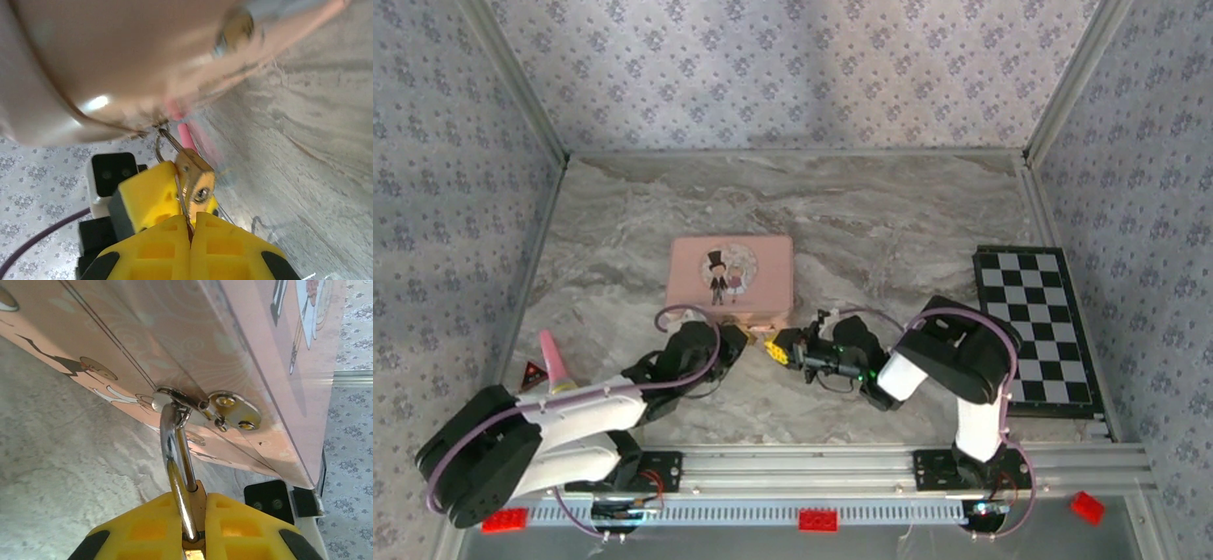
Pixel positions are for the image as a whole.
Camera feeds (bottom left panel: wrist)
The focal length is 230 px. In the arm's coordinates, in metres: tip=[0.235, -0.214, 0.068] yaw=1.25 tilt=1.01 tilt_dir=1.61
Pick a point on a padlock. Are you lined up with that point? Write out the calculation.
Padlock: at (175, 461)
Spot straight below the gripper: (110, 477)
Gap right in the picture ≈ -0.024 m (measured parallel to the ground, though from here the point appears right of the landing spot)
Gap up in the picture ≈ 0.028 m
Picture right, in the arm's axes = (cos(yaw), sin(yaw)) = (cos(1.25), sin(1.25)) = (0.315, 0.949)
Picture up, in the arm's axes = (-sin(yaw), cos(yaw)) = (-0.949, 0.315)
Move = gap right · picture right + gap up · picture up = -0.024 · (0.315, 0.949) + 0.028 · (-0.949, 0.315) = (-0.034, -0.014) m
Goal = tip + move = (0.235, -0.214) + (-0.034, -0.014) = (0.201, -0.228) m
Length of the move = √((-0.034)² + (-0.014)²) = 0.037 m
Lined up (within 0.02 m)? 0.037 ≥ 0.02, so no
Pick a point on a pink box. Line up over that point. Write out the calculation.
Pink box: at (175, 338)
Spot straight below the gripper: (110, 477)
Gap right in the picture ≈ -0.032 m (measured parallel to the ground, though from here the point appears right of the landing spot)
Gap up in the picture ≈ 0.058 m
Picture right, in the arm's axes = (cos(yaw), sin(yaw)) = (cos(1.25), sin(1.25)) = (0.315, 0.949)
Picture up, in the arm's axes = (-sin(yaw), cos(yaw)) = (-0.949, 0.315)
Move = gap right · picture right + gap up · picture up = -0.032 · (0.315, 0.949) + 0.058 · (-0.949, 0.315) = (-0.065, -0.012) m
Goal = tip + move = (0.235, -0.214) + (-0.065, -0.012) = (0.170, -0.226) m
Length of the move = √((-0.065)² + (-0.012)²) = 0.066 m
Lined up to begin with (within 0.02 m)? 0.066 ≥ 0.02, so no
